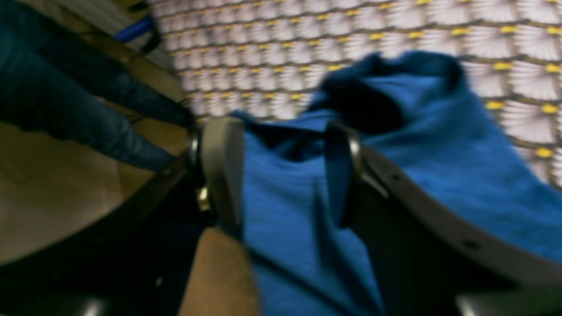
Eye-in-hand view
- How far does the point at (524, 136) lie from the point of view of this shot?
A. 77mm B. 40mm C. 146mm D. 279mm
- C
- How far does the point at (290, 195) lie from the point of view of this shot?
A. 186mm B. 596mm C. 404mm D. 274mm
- A
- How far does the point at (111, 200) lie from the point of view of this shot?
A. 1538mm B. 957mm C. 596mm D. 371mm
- A
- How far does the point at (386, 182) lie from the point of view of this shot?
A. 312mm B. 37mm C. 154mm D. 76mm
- D
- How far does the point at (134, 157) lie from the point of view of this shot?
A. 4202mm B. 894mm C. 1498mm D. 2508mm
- B
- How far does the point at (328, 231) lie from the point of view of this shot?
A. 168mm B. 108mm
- A
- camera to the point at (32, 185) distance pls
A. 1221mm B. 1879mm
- A
